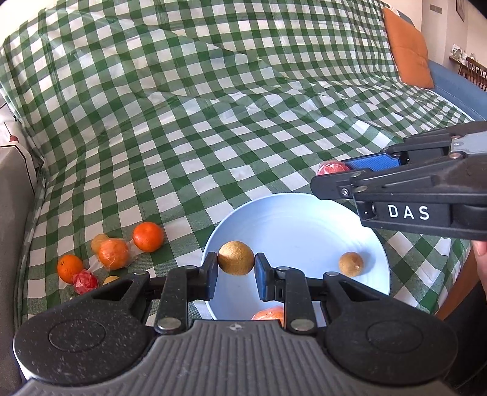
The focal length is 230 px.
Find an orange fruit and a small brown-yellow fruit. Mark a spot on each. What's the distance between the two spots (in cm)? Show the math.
Orange fruit: at (148, 235), depth ≈ 24.8 cm
Small brown-yellow fruit: at (236, 256), depth ≈ 14.5 cm
Difference across the image ≈ 10.3 cm
Depth difference = 24.8 − 14.5 = 10.3 cm
Straight-line distance = √(difference across the image² + depth difference²) = √(10.3² + 10.3²) = 14.6 cm
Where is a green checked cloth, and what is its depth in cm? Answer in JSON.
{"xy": [171, 114], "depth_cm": 45.6}
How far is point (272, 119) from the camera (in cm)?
47.0
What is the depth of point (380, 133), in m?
0.395
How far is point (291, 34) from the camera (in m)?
0.530
